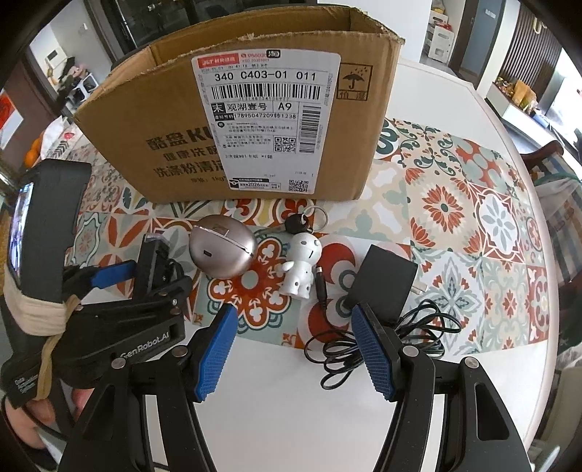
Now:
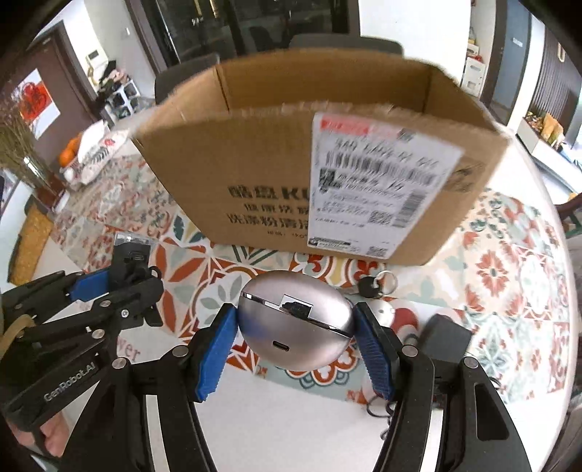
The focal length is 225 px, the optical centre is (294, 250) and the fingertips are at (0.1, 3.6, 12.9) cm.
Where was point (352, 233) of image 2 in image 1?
[264, 167]
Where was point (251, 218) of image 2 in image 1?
[174, 168]
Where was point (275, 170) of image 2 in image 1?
[177, 115]
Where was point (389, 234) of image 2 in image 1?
[302, 162]
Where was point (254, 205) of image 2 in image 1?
[171, 154]
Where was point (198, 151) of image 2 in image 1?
[118, 115]
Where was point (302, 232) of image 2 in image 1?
[220, 174]
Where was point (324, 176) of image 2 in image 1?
[216, 110]
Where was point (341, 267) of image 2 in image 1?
[268, 208]
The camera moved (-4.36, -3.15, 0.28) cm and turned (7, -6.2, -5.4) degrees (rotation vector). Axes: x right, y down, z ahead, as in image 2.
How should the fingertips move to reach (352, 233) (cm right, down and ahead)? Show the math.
Match in image 1: (264, 167)
Lens distortion: small
With the camera's turn undone = (264, 167) rotated by (-7, 6.2, 5.4) degrees = (295, 196)
Shift in x = 295 - 352 = -57 px
Pixels from centre = 295 - 294 = 1 px
Depth = (focal length × move right - pixels from centre × move ahead) / shift = (225 × (-4.36) - 1 × 0.28) / (-57) = (-981 - 0.28) / (-57) = -981.28 / (-57) = 17.2 cm
Right of the camera = (x - centre x) × depth / focal length = (352 - 294) × 17.2 / 225 = 4.4 cm
Down from the camera = (y - centre y) × depth / focal length = (233 - 250) × 17.2 / 225 = -1.3 cm
From the fingertips = (right, down, depth) - fingertips = (4.4, -1.3, 17.2) - (0.1, 3.6, 12.9) = (4.3, -4.9, 4.3) cm
Is that point where the fingertips would close? no
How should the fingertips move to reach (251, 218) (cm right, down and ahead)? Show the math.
Match in image 1: (174, 168)
Lens distortion: too large to triangulate
Estimated depth ≈ 17.7 cm
Right of the camera = (x - centre x) × depth / focal length = (251 - 294) × 17.7 / 225 = -3.4 cm
Down from the camera = (y - centre y) × depth / focal length = (218 - 250) × 17.7 / 225 = -2.5 cm
From the fingertips = (right, down, depth) - fingertips = (-3.4, -2.5, 17.7) - (0.1, 3.6, 12.9) = (-3.5, -6.1, 4.8) cm
Is that point where the fingertips would close? no
